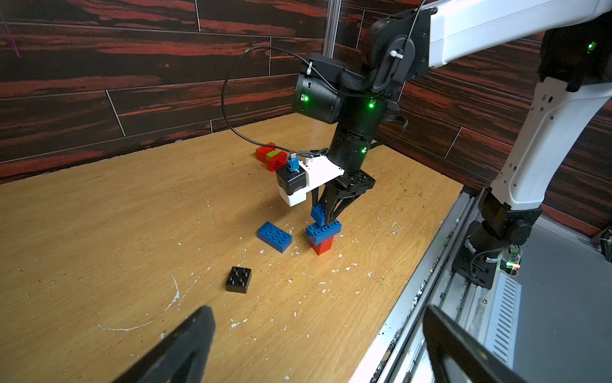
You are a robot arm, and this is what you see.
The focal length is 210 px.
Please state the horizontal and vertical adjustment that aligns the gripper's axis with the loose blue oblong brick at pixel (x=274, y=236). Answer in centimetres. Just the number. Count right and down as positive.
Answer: [-7, 17]
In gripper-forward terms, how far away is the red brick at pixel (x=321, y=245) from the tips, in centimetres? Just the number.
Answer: 26
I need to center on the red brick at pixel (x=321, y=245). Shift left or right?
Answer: right
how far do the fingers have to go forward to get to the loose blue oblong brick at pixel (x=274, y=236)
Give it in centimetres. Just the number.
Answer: 27
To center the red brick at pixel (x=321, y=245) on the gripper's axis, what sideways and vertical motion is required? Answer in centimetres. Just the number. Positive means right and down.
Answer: [2, 18]
